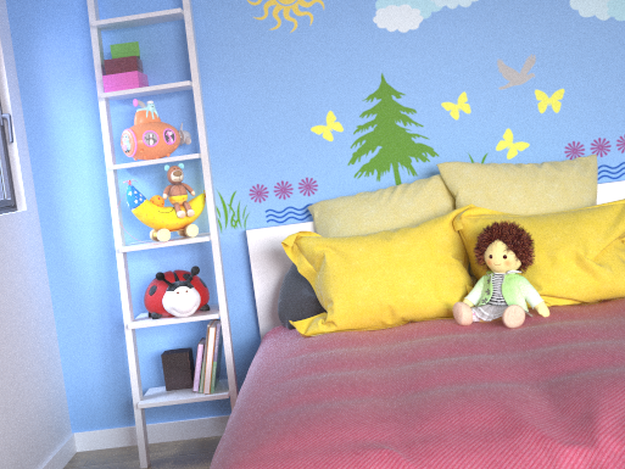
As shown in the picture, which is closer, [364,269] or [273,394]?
[273,394]

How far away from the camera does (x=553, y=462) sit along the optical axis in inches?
85.1

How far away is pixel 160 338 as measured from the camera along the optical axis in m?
4.28

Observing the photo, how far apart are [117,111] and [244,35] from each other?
22.7 inches

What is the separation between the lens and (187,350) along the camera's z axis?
162 inches

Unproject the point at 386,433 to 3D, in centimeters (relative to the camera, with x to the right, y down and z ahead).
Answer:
(16, 43, 234)

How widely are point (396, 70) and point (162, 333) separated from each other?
1378 mm

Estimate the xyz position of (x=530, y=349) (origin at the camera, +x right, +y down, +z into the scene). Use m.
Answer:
(0.59, 0.31, 2.98)

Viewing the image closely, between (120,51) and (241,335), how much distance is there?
1198 millimetres

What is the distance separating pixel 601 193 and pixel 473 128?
0.53m

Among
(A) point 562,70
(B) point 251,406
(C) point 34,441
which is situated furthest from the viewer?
(A) point 562,70

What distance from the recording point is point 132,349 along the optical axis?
3.98 meters

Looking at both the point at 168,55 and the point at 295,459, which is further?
the point at 168,55

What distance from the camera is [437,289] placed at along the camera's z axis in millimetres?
3542

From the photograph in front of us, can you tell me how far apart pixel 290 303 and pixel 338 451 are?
1621 millimetres

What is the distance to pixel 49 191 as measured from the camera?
424 centimetres

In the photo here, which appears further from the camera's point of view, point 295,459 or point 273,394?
point 273,394

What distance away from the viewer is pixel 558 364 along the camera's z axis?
2707 millimetres

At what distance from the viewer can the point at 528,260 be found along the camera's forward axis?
3411mm

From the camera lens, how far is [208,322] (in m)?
4.27

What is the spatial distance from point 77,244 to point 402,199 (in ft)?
4.30

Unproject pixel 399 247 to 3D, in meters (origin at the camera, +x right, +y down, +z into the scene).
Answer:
(0.28, 0.04, 3.58)

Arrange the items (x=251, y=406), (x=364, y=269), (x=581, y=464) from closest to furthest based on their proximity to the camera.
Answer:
(x=581, y=464) → (x=251, y=406) → (x=364, y=269)
